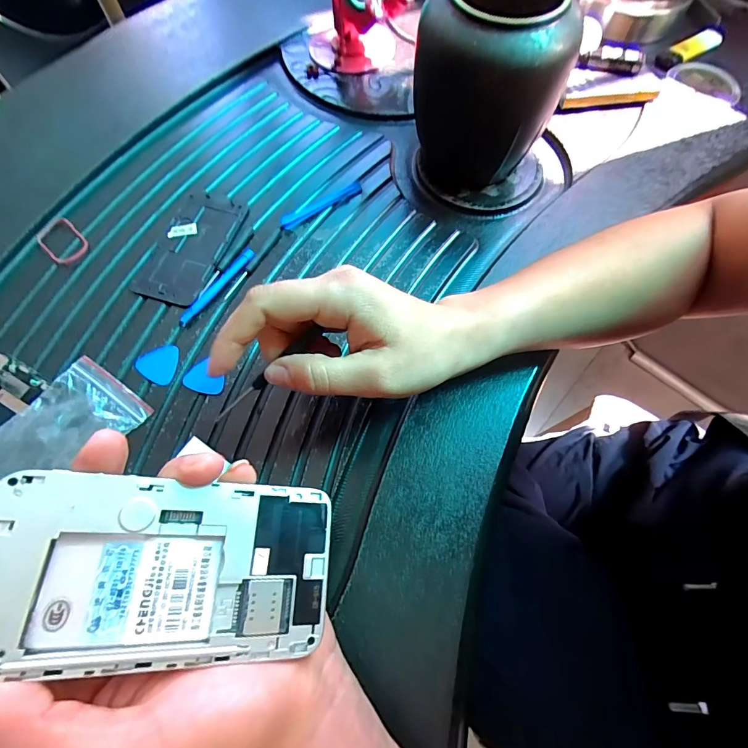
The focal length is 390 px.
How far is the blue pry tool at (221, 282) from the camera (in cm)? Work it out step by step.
Edge pixels: (252, 250), (179, 324)
True size across the view ≈ 8.4 cm
Size in the image = √((252 - 179)² + (324 - 250)²) = 104 px
Depth = focal length · true size / size in the image = 390 · 8.4 / 104 = 31.5 cm
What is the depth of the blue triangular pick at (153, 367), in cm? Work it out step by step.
Edge pixels: (134, 365), (177, 365)
True size across the view ≈ 3.3 cm
Size in the image = 177 - 134 = 43 px
Depth = focal length · true size / size in the image = 390 · 3.3 / 43 = 29.9 cm
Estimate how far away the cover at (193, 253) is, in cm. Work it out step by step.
Edge pixels: (222, 200), (158, 301)
True size across the view ≈ 10.2 cm
Size in the image = √((222 - 158)² + (301 - 200)²) = 120 px
Depth = focal length · true size / size in the image = 390 · 10.2 / 120 = 33.1 cm
